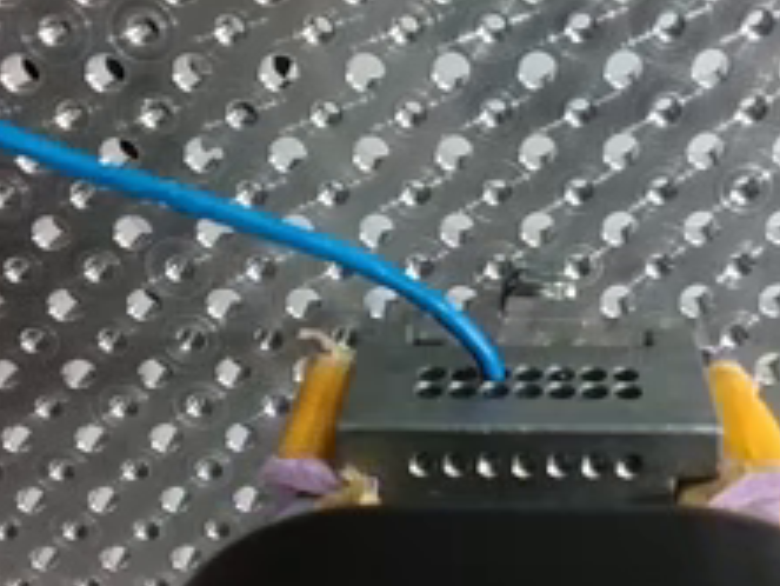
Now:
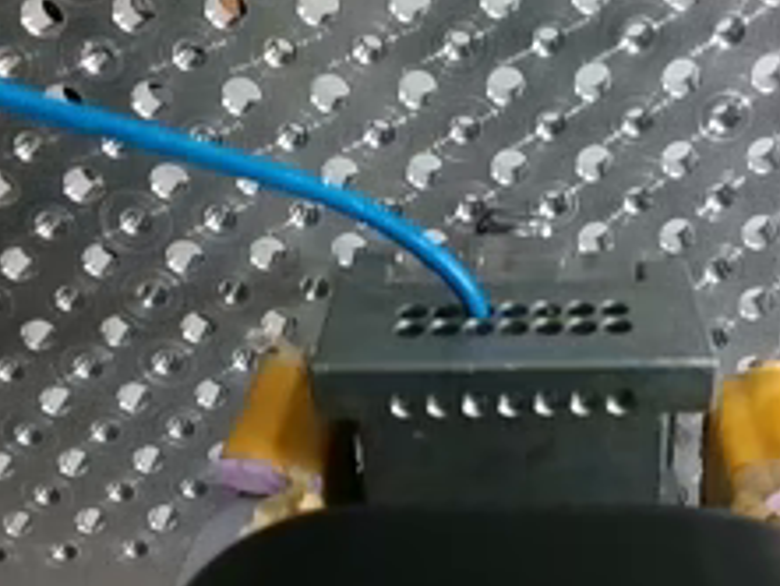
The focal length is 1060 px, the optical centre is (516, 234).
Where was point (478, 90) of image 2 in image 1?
[511, 155]
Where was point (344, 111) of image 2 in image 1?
[383, 171]
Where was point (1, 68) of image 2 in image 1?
[63, 121]
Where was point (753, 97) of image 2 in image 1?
[773, 171]
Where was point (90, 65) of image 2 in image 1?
[147, 120]
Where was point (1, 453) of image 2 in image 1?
[34, 488]
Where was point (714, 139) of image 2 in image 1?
[735, 210]
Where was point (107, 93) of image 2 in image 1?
[163, 146]
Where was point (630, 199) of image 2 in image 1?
[652, 264]
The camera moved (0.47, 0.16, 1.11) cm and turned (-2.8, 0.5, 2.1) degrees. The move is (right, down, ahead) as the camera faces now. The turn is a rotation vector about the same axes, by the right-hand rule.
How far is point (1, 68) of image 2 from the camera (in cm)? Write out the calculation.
In image 1: (63, 121)
Lens distortion: small
Without the rotation = (63, 121) rotated by (2.8, -0.5, -2.1) degrees = (44, 85)
Shift in x = 44 - 1 = 43 px
Pixels from centre = 44 - 516 = -472 px
Depth = (focal length * move right - pixels from centre * move ahead) / shift = (1060 * 0.47 - (-472) * 1.11) / 43 = (498.2 - (-523.92)) / 43 = 1022.12 / 43 = 23.8 cm
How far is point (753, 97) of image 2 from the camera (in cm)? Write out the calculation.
In image 1: (773, 171)
Lens distortion: small
Without the rotation = (773, 171) rotated by (2.8, -0.5, -2.1) degrees = (761, 110)
Shift in y = 110 - 97 = 13 px
Pixels from centre = 110 - 234 = -124 px
Depth = (focal length * move down - pixels from centre * move ahead) / shift = (1060 * 0.16 - (-124) * 1.11) / 13 = (169.6 - (-137.64)) / 13 = 307.24 / 13 = 23.6 cm
